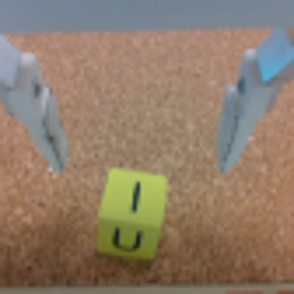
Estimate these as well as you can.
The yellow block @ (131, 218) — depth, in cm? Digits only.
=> 18.9
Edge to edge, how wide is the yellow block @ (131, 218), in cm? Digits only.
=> 3.1
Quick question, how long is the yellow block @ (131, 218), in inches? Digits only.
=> 1.7
